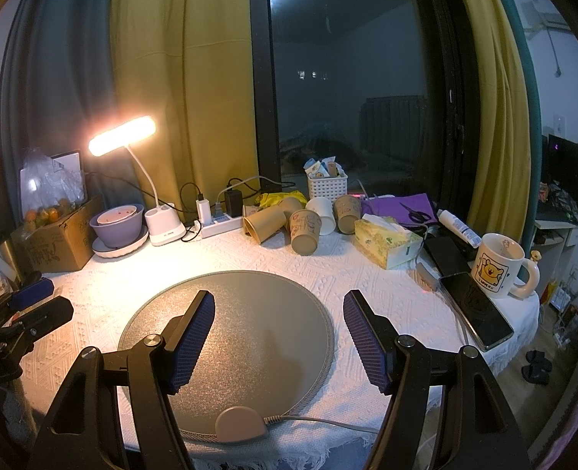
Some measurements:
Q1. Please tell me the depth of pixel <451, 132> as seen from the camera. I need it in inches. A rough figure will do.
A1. It's about 32 in away.

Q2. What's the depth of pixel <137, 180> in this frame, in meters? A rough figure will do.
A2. I'd say 0.55 m.

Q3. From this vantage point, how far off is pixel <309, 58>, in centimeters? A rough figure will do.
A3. About 72 cm from the camera.

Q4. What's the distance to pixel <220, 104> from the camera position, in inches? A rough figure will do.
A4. Close to 22 in.

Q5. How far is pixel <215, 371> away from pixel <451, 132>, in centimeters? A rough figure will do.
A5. 117 cm

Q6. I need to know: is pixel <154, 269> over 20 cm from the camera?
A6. yes

